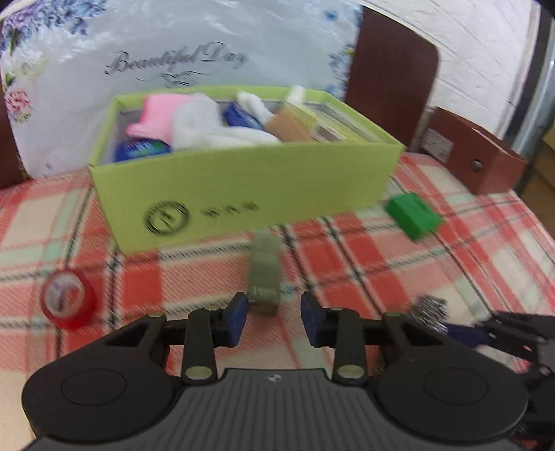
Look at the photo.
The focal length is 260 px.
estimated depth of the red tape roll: 151 mm
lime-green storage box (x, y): column 243, row 180
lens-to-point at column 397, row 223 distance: 285 mm
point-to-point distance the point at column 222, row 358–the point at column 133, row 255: 111 mm
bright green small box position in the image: column 412, row 217
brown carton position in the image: column 478, row 156
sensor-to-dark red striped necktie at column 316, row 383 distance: Dark red striped necktie not visible
